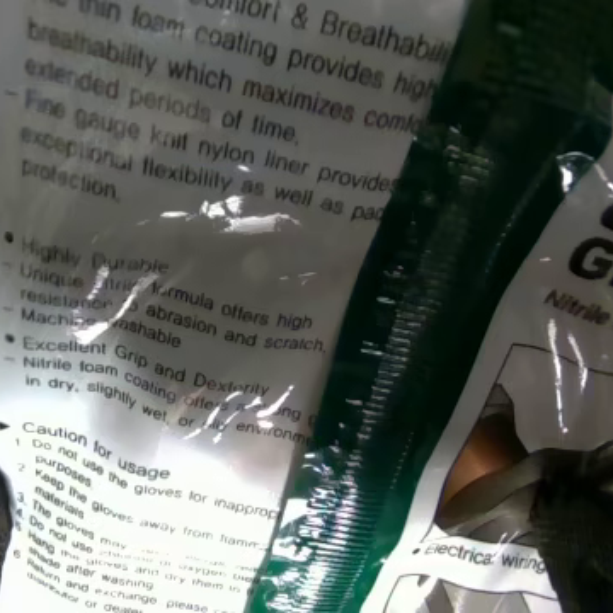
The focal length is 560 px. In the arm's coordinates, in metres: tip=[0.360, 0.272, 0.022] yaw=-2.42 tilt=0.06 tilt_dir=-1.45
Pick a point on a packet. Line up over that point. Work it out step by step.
Packet: pixel (576, 338)
Where the gripper would land: (266, 502)
Gap right in the image ~ 0.042 m
Gap up in the image ~ 0.035 m
Image right, in the arm's axes = (cos(yaw), sin(yaw)) = (cos(-2.42), sin(-2.42)) = (-0.751, -0.661)
Image up, in the arm's axes = (-sin(yaw), cos(yaw)) = (0.661, -0.751)
Move = gap right * image right + gap up * image up = 0.042 * (-0.751, -0.661) + 0.035 * (0.661, -0.751) = (-0.008, -0.054) m
New position = tip + move = (0.360, 0.272) + (-0.008, -0.054) = (0.352, 0.218) m
Length of the move = sqrt((-0.008)**2 + (-0.054)**2) = 0.055 m
Lined up before the move (within 0.02 m)? 0.055 >= 0.02, so no
